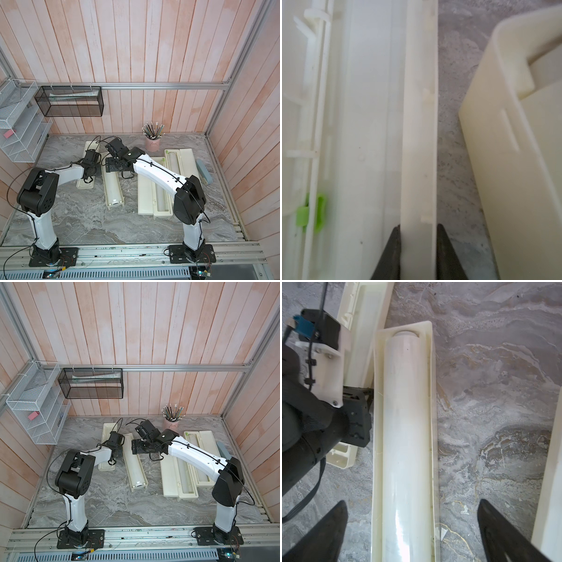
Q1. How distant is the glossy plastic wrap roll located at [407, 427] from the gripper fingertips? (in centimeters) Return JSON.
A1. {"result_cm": 11.0}

